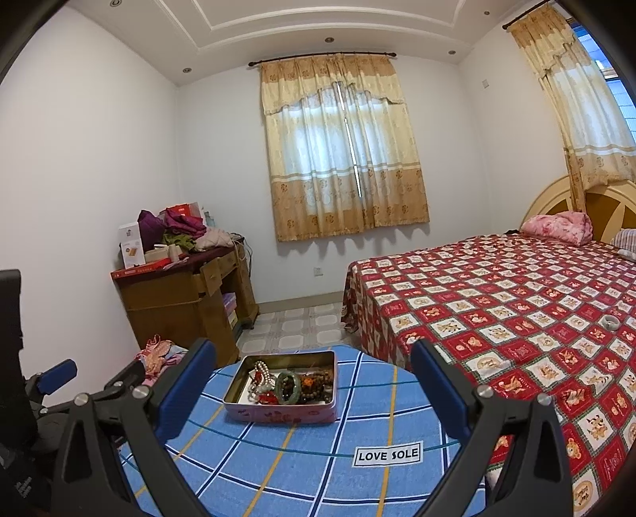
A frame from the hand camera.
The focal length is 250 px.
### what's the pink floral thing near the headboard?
It looks like a pillow.

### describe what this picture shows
A white-walled bedroom seen past black and blue gripper jaws, with an open tin of trinkets on a blue checked cloth, a red patterned bed, a cluttered brown desk and yellowish curtains.

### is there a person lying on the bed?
No, nobody is on the bed.

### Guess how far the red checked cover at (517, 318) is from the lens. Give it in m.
Around 0.47 m

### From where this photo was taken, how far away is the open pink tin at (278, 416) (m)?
Around 0.35 m

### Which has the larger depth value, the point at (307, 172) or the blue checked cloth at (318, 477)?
The point at (307, 172)

